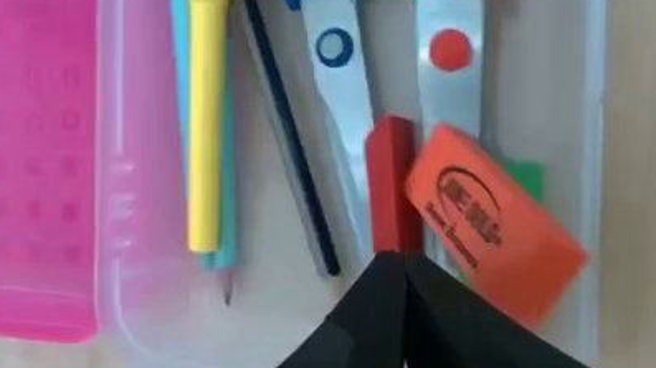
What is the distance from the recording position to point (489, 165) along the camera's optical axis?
0.115 m

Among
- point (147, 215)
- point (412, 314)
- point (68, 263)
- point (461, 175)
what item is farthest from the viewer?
point (68, 263)

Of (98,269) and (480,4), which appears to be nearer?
(480,4)

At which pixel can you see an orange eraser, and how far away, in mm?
(498, 223), 110 mm

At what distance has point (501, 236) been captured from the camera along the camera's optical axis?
109 millimetres

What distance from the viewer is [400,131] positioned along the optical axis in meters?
0.133

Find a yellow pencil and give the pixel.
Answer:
[207, 48]

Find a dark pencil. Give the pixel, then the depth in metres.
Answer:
(288, 131), 0.156 metres

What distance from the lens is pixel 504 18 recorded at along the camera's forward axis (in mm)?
137

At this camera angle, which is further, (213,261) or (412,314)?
(213,261)

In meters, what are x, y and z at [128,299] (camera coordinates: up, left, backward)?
(-0.033, 0.056, -0.154)

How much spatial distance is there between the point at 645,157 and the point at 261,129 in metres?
0.104

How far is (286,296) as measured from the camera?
6.36 inches

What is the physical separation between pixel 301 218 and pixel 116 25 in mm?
76

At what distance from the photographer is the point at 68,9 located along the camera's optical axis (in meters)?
0.198

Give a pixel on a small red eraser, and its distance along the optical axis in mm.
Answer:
(390, 184), 130 mm

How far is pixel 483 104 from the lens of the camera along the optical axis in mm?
139

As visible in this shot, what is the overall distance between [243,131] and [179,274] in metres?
0.048

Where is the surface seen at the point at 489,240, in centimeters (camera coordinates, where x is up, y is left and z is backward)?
(-1.2, -3.4, -11.1)

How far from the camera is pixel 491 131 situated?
0.455 feet

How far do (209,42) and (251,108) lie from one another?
0.89 inches
